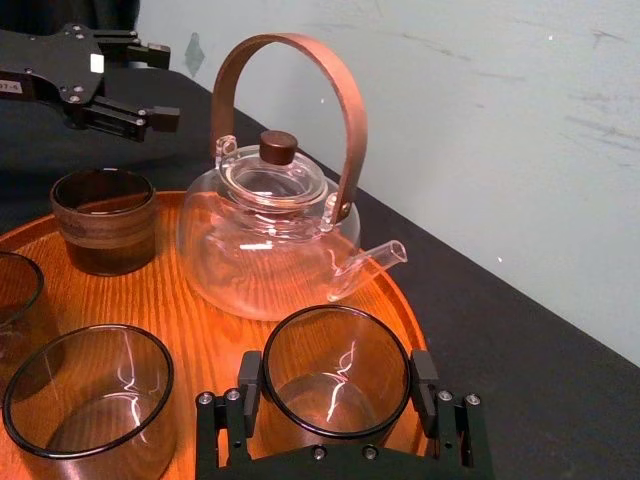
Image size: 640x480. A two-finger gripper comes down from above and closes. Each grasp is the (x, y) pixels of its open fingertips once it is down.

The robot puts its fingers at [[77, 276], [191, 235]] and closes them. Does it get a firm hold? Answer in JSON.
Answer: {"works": false, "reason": "slips"}

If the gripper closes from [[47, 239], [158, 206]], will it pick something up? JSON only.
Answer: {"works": true}

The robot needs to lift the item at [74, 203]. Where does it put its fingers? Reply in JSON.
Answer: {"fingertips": [[41, 227], [169, 215]]}

